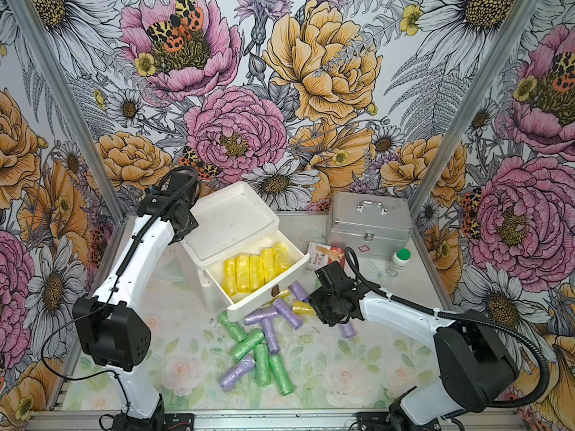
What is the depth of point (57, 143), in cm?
88.3
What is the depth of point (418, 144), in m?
1.051
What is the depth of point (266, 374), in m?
0.821
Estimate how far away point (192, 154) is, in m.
1.070
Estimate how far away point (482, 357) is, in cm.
47.9
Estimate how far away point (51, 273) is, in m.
0.861
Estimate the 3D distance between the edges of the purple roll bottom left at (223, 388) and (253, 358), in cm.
10.7
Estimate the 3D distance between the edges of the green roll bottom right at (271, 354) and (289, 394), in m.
0.109
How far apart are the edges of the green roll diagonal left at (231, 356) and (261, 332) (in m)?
0.106
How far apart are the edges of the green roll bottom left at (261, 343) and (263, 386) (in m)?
0.112
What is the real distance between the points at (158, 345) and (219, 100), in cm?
75.4
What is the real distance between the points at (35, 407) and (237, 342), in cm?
54.6
